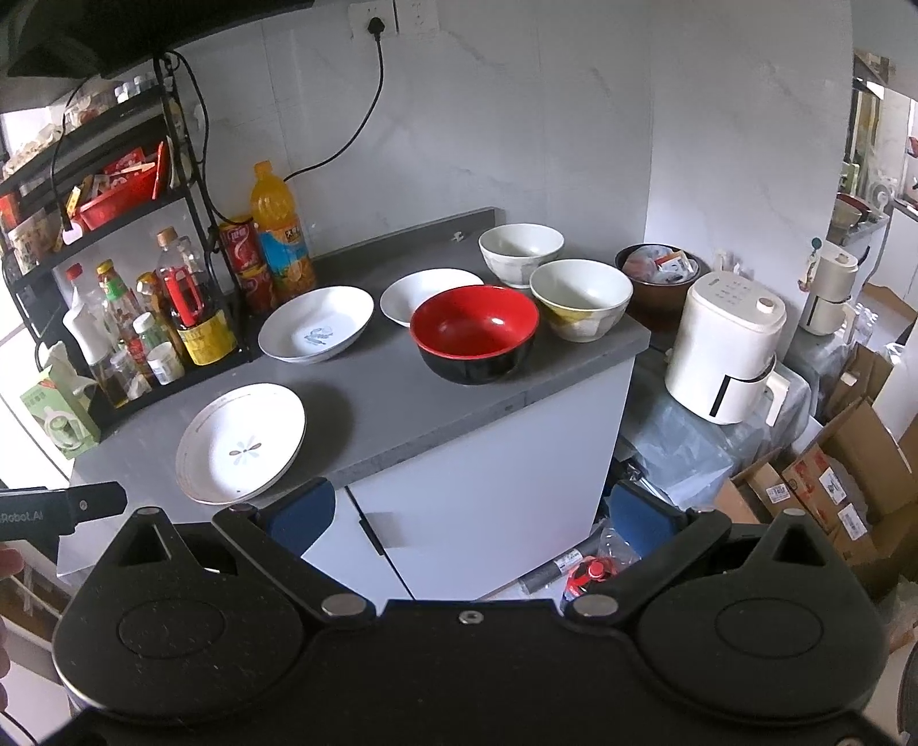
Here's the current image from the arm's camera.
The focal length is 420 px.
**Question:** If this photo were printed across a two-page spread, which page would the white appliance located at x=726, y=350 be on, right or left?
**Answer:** right

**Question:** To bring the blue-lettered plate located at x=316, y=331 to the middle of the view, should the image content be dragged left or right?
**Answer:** right

